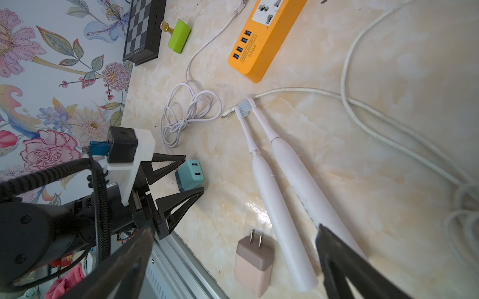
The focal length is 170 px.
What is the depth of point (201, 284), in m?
0.278
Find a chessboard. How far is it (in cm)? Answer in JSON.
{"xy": [147, 10], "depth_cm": 44.8}
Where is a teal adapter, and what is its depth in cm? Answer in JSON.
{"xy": [188, 175], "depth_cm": 27.8}
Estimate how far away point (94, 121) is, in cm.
59.1
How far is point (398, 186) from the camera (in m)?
0.146
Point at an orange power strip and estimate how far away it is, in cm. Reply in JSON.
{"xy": [273, 16], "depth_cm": 20.7}
